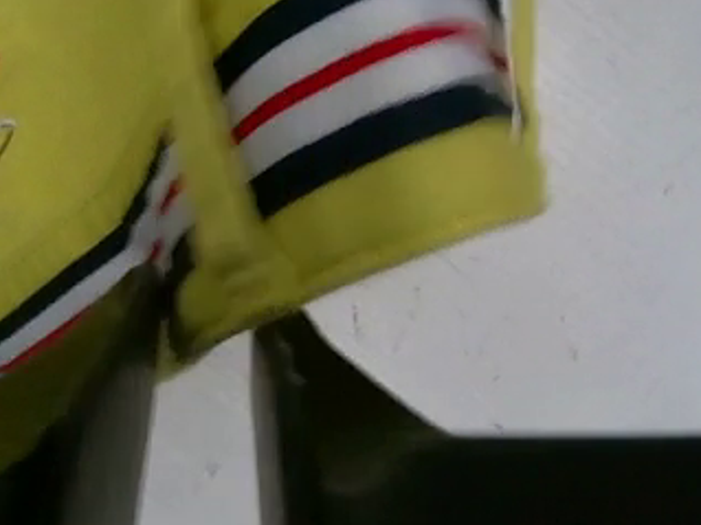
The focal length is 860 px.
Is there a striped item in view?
Yes, there is an item with dark, white and red stripes.

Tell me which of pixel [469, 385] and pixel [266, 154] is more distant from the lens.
Pixel [469, 385]

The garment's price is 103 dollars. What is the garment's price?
103 dollars

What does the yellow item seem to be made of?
It seems to be made of fabric.

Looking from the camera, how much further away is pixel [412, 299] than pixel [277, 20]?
14.1 cm

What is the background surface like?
It is a plain whitish surface with a few small marks.

